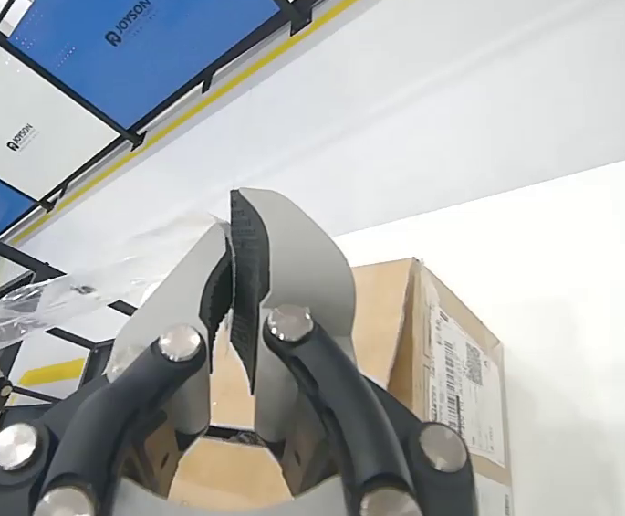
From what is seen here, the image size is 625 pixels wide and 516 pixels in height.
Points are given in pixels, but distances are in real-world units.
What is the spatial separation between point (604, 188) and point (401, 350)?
272 millimetres

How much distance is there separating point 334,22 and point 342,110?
658 millimetres

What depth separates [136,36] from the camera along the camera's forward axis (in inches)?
93.08

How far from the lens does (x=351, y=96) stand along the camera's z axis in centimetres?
171.9

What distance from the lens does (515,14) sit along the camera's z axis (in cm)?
137.6

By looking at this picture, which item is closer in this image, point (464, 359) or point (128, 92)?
point (464, 359)

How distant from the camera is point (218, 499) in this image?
288 millimetres

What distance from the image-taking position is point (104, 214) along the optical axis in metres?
2.735

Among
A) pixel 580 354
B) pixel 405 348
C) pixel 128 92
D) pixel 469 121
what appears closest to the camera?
pixel 405 348

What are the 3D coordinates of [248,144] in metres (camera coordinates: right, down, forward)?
(-0.317, -0.494, 2.031)

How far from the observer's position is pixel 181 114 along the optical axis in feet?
8.981

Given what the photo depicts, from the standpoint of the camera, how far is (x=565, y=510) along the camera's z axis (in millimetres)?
337

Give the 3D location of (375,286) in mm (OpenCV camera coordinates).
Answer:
(37, 22, 299)

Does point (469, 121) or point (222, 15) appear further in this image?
point (222, 15)

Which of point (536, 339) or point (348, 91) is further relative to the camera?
point (348, 91)

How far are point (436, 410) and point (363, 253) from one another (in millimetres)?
279

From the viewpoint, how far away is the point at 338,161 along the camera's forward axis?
5.243ft

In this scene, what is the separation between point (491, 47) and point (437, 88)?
199 millimetres

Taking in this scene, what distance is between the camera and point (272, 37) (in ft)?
7.966

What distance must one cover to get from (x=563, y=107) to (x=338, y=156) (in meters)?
0.713

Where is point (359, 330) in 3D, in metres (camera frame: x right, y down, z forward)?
(0.025, 0.048, 0.287)

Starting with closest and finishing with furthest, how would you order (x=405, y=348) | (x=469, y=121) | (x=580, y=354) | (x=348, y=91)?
(x=405, y=348) → (x=580, y=354) → (x=469, y=121) → (x=348, y=91)

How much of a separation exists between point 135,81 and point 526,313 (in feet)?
9.379
